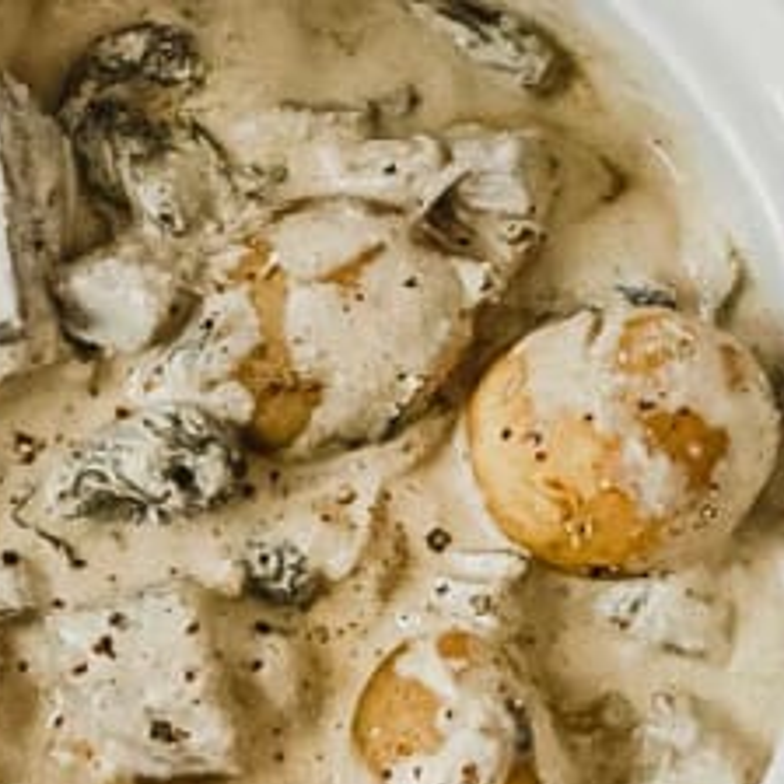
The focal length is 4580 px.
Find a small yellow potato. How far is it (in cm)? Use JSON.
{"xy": [624, 439], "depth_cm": 73.2}
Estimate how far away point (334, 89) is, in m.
0.77
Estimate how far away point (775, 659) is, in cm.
76.0
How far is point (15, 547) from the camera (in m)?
0.76
